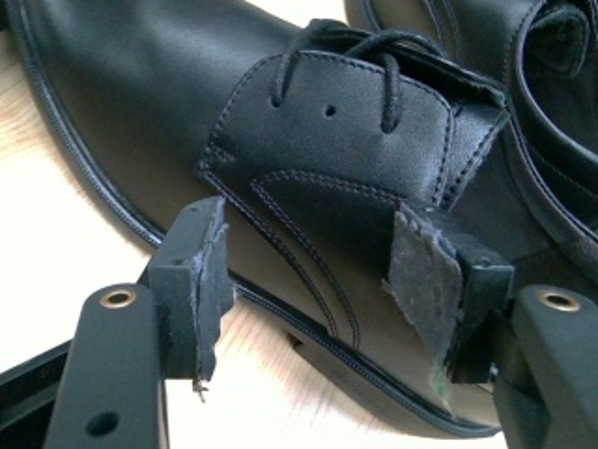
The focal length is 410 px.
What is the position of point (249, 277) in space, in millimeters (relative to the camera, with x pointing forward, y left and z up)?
(157, 19, -21)

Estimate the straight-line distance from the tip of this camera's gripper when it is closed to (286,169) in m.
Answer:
0.03

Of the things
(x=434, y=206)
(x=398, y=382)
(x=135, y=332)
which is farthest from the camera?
(x=398, y=382)

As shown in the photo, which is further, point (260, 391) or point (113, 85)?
point (260, 391)

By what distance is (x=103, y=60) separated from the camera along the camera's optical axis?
146mm

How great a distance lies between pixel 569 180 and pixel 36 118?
0.689 feet

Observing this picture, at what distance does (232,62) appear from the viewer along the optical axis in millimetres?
137

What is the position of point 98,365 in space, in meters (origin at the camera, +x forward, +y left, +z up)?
(0.053, 0.027, -0.019)

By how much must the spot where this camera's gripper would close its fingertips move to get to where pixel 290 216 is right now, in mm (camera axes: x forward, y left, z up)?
(18, 4, 5)

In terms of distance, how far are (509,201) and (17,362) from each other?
17.5 centimetres

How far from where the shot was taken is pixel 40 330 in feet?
0.46

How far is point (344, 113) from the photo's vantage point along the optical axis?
121 mm

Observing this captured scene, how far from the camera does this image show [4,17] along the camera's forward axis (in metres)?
0.17

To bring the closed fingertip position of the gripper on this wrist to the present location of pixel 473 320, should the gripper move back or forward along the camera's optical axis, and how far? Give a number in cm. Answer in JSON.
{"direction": "back", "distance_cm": 3.5}

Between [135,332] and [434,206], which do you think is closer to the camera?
[135,332]

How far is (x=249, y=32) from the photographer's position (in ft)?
0.46

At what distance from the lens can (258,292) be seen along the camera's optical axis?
161mm

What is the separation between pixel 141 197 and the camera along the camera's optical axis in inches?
6.12

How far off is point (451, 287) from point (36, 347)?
0.14 meters

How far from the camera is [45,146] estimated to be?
165mm

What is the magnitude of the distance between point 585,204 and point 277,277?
109 mm

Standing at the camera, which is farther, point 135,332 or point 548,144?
point 548,144

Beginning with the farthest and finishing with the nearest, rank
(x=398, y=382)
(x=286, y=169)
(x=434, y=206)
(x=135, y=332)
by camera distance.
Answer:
(x=398, y=382), (x=286, y=169), (x=434, y=206), (x=135, y=332)

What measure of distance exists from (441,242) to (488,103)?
0.139 feet

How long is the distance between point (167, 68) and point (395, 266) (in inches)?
4.09

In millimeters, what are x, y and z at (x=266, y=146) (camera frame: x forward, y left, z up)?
(128, 11, 25)

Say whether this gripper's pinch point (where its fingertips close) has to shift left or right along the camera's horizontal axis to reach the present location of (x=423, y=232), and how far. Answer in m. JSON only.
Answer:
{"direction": "right", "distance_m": 0.024}
